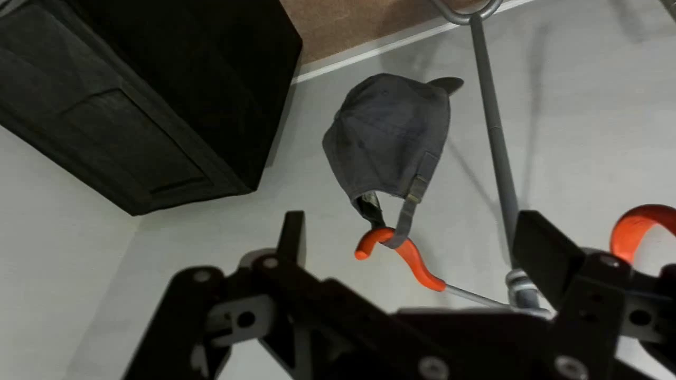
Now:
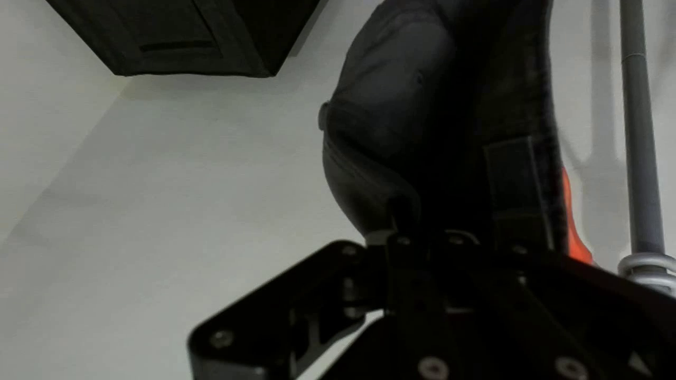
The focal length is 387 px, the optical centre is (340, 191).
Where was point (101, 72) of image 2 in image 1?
[122, 216]
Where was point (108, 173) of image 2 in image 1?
[139, 297]
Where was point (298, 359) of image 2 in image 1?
on the gripper
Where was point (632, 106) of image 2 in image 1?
[497, 164]
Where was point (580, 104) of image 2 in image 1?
[484, 159]
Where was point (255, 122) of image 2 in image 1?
[249, 226]
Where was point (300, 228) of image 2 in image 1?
hidden
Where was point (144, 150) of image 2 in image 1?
[165, 271]
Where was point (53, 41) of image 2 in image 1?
[81, 202]
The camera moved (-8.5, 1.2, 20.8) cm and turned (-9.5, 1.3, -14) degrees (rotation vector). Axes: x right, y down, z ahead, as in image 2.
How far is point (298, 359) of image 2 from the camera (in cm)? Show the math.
Match in image 1: it moves with the camera, so can't triangulate
Estimated depth ~ 10.1 cm
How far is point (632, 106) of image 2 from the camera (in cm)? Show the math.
Match in image 1: (497, 164)
Lens distortion: small
Corrected for the turn = (497, 164) rotated by (9.5, -1.3, 14) degrees = (499, 138)
Disparity in x = 499 - 632 = -133 px
Pixels from centre = 499 - 340 = 159 px
Depth = (focal length * move right - pixels from centre * move ahead) / disparity = (387 * (-8.5) - 159 * 20.8) / (-133) = (-3289.5 - 3307.2) / (-133) = -6596.7 / (-133) = 49.6 cm
